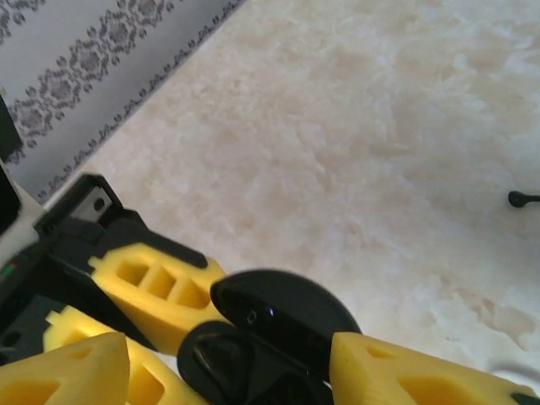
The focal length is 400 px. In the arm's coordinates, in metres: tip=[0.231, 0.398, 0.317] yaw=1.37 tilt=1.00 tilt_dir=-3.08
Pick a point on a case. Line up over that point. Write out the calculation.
Case: pixel (251, 384)
Spot straight below the gripper: (251, 360)
Gap right in the picture ~ 0.000 m
Gap up in the picture ~ -0.006 m
Picture right, in the arm's axes = (cos(yaw), sin(yaw)) = (cos(1.37), sin(1.37)) = (0.199, 0.980)
Picture up, in the arm's axes = (-sin(yaw), cos(yaw)) = (-0.980, 0.199)
Move = gap right * picture right + gap up * picture up = 0.000 * (0.199, 0.980) + (-0.006) * (-0.980, 0.199) = (0.006, -0.001) m
Target = tip + move = (0.231, 0.398) + (0.006, -0.001) = (0.237, 0.397) m
Distance to move = sqrt(0.006**2 + (-0.001)**2) = 0.006 m
Lined up before moving (within 0.02 m)? 0.006 < 0.02, so yes
